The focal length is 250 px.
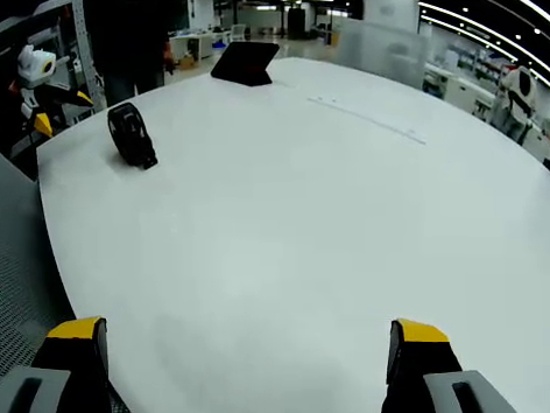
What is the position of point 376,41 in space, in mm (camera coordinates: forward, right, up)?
(949, 530, 802)

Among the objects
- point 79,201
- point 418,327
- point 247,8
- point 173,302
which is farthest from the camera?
point 247,8

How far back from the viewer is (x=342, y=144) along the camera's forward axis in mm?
369

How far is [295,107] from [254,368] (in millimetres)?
455

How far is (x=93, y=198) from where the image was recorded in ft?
0.87

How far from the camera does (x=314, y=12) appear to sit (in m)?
4.67

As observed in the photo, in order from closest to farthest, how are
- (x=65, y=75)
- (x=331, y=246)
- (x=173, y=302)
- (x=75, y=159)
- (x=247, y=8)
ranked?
(x=173, y=302), (x=331, y=246), (x=75, y=159), (x=65, y=75), (x=247, y=8)

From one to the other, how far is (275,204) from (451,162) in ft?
1.10

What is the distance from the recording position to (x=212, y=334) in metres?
0.16

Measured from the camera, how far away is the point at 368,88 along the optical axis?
2.087ft

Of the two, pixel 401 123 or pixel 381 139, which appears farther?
pixel 401 123

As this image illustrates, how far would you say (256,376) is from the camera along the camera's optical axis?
0.460ft

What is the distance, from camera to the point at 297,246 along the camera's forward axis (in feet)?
0.74

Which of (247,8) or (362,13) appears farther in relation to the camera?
(247,8)

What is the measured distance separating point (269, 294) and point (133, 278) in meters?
0.12

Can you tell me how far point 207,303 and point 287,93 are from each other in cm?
50.6

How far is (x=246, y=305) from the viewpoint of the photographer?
0.595ft

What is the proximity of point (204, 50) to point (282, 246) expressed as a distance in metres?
4.84

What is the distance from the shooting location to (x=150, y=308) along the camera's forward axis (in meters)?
0.17

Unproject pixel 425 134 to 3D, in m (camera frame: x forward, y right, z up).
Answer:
(0.428, 0.316, 0.143)

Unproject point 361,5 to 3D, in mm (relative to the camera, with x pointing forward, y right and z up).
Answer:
(3799, 2042, 4297)

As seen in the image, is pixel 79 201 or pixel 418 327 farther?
pixel 79 201

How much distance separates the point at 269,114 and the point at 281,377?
1.375ft
